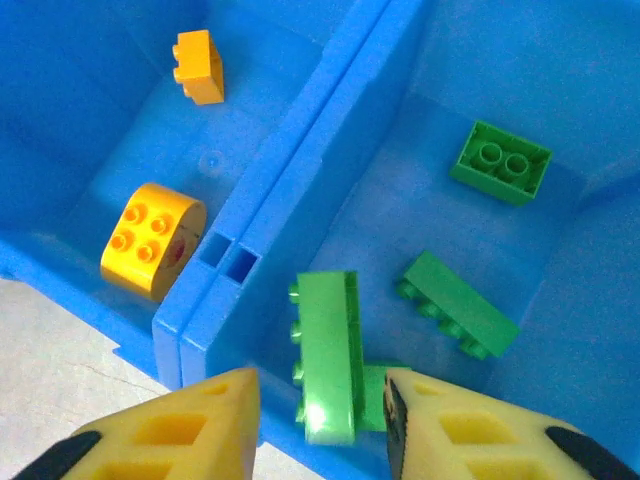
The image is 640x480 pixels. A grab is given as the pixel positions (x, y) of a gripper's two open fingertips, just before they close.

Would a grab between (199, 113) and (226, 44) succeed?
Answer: Yes

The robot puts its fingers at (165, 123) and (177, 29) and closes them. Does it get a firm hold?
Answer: No

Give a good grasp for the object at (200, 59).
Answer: [[199, 124], [211, 30]]

